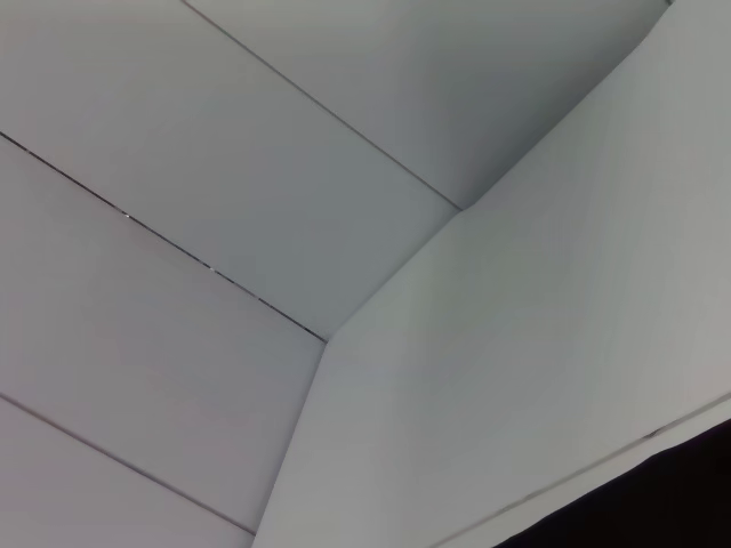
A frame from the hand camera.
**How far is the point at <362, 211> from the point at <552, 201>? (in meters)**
0.375 m.

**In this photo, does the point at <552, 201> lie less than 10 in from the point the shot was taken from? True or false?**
False.

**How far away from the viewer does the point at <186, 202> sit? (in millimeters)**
1131 mm.

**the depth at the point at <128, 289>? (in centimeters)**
110.7 cm.

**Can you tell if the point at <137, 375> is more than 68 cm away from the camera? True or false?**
True.

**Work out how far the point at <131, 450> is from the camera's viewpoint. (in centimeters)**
98.1 cm.

